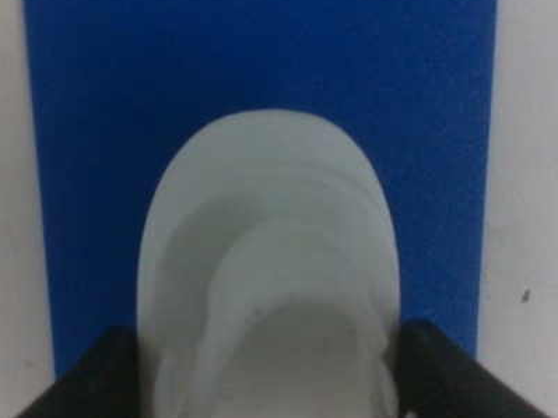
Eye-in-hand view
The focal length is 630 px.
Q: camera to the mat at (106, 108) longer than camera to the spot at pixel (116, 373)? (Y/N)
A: Y.
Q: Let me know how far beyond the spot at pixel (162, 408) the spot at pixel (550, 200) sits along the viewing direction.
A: 1.3 inches.
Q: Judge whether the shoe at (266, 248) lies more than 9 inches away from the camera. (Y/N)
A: N.
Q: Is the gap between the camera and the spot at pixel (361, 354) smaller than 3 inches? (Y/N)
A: N.
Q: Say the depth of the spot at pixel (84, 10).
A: 5.2 inches.
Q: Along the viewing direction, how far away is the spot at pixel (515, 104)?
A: 5.8 inches.
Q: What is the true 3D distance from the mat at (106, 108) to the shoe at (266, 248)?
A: 1.9 inches.
